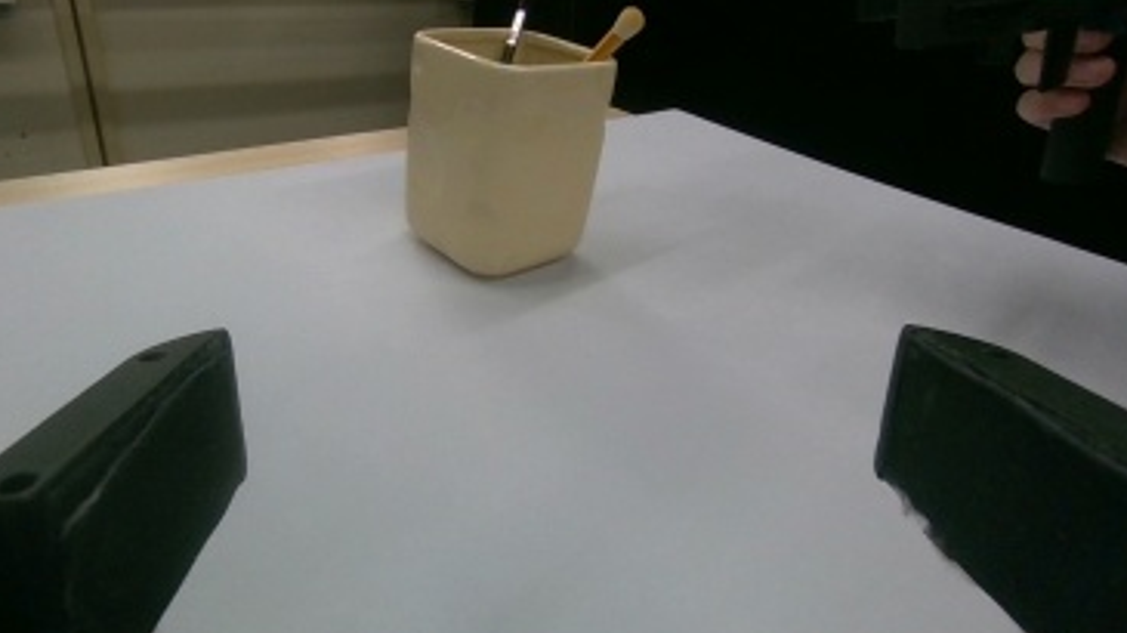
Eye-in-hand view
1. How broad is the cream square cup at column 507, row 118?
Just about 9.7 centimetres.
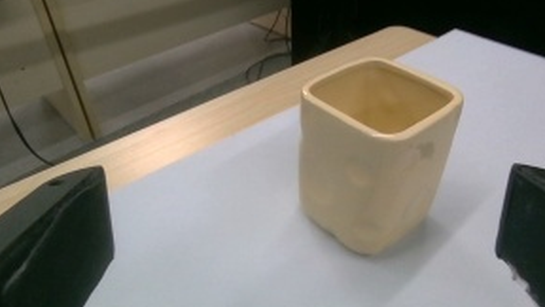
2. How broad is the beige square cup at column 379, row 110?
Just about 9.9 centimetres.
